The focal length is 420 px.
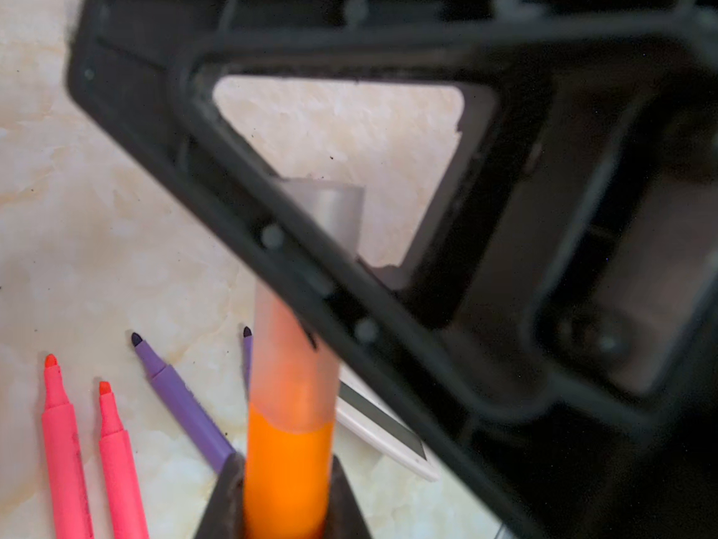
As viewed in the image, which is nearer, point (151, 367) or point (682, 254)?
point (682, 254)

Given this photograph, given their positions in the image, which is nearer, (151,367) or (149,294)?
(151,367)

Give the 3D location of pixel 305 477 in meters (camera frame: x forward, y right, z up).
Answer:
(0.070, -0.009, -0.031)

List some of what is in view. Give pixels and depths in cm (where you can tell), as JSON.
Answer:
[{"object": "orange pen", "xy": [288, 500], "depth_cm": 7.0}, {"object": "clear cap", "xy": [294, 376]}, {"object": "pale calculator", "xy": [390, 440]}]

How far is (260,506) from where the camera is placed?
74mm

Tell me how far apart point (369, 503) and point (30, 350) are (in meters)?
0.228

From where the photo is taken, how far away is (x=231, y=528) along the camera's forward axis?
0.067 meters

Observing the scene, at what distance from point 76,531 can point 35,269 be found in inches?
5.06

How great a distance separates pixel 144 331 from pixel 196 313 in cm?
3.5

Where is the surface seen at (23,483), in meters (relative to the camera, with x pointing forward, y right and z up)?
(0.180, -0.160, -0.096)

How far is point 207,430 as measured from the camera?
234mm

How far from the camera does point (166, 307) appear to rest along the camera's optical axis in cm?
25.2

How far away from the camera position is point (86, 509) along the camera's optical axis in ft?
0.620

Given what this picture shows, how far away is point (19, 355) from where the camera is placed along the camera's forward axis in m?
0.193

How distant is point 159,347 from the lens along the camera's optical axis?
24.1cm

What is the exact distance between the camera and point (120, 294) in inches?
9.31

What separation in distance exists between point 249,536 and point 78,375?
0.627 ft

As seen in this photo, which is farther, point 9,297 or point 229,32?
point 9,297
